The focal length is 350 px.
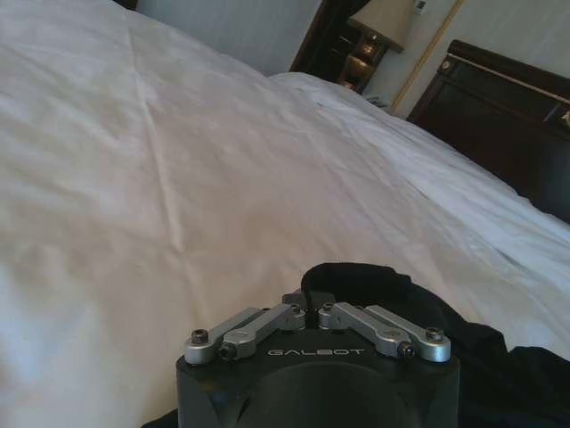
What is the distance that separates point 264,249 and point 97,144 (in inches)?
8.22

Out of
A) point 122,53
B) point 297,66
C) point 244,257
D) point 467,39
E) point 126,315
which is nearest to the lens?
point 126,315

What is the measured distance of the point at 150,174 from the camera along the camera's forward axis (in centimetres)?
36.4

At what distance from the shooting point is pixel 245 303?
281mm

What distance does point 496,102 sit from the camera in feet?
6.047

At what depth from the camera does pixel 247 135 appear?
638mm

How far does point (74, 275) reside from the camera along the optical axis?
8.94 inches

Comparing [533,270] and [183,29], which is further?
[183,29]

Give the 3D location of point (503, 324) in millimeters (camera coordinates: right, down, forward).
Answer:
(316, 152, 506)

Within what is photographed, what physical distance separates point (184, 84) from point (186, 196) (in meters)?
0.441

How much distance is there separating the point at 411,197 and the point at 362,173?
0.163m

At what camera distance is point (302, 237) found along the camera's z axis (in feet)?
1.419

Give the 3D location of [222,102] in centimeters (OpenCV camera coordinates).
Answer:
(-13.5, -24.6, 73.7)

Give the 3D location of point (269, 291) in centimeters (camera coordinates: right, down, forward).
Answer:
(-1.5, 6.4, 31.2)

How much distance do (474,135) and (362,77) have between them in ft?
2.965

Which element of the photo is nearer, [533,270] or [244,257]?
[244,257]

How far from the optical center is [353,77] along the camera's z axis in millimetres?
2455

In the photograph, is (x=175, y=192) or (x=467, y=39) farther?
(x=467, y=39)

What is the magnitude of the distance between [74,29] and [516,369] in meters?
0.867

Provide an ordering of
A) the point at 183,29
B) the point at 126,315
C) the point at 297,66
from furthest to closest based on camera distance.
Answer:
the point at 297,66 > the point at 183,29 > the point at 126,315

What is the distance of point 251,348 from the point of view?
0.400 ft

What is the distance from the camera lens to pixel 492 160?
1833 mm

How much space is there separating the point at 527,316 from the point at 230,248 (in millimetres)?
513
